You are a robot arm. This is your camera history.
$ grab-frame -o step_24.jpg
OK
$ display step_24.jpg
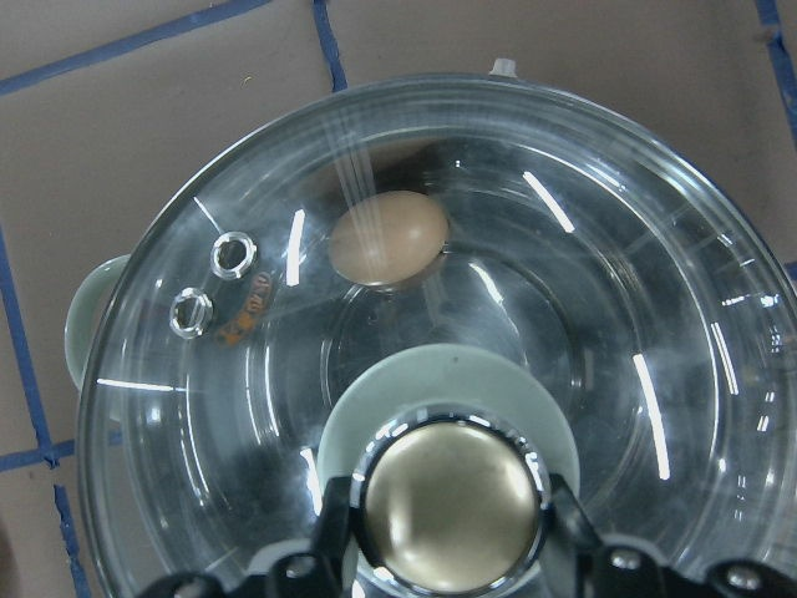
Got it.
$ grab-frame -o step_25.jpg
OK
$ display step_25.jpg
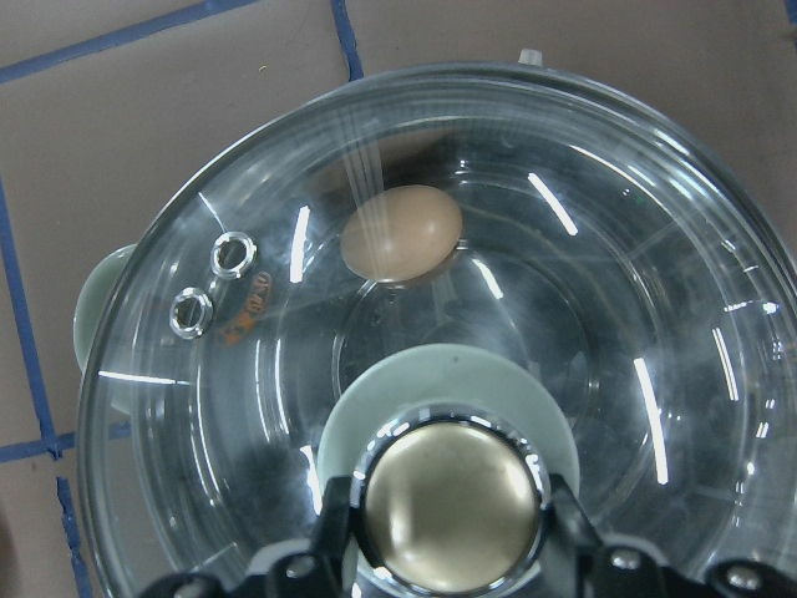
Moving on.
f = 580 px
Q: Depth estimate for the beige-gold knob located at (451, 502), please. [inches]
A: 5.4 in
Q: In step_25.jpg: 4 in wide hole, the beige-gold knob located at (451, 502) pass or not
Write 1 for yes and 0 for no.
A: 1
